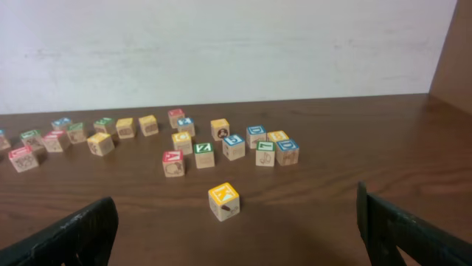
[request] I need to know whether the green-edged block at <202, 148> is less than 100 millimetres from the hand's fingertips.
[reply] no
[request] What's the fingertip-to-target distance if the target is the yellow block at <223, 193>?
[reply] approximately 213 millimetres
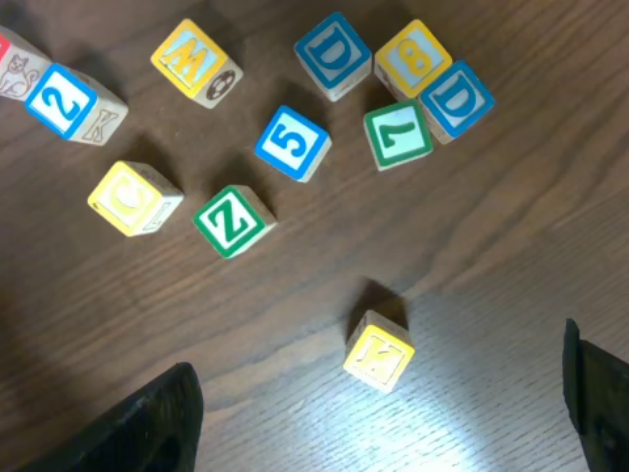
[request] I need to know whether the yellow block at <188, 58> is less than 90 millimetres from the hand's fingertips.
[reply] no
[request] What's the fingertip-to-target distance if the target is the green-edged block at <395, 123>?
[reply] approximately 161 millimetres
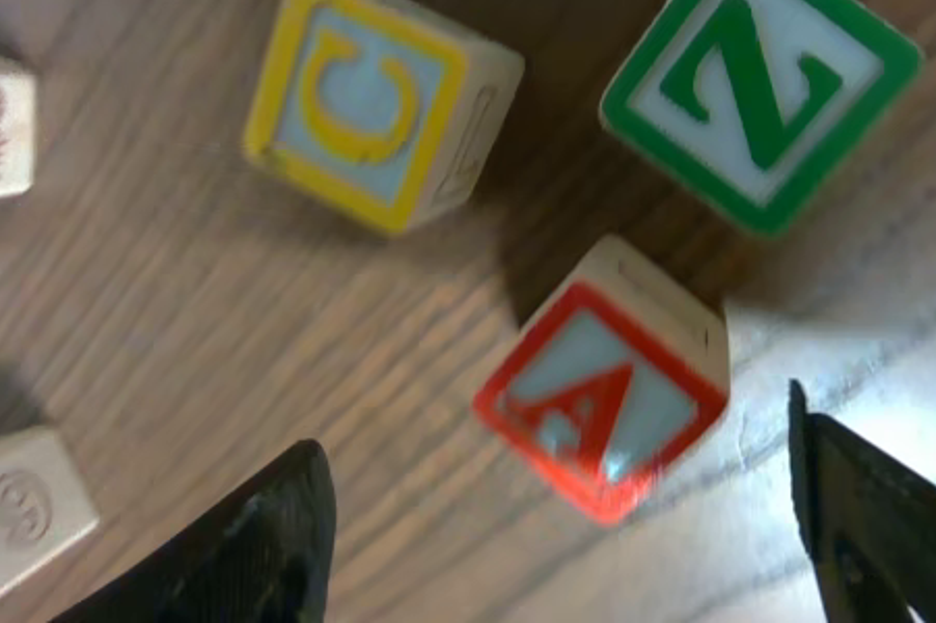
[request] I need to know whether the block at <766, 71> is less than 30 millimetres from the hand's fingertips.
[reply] no
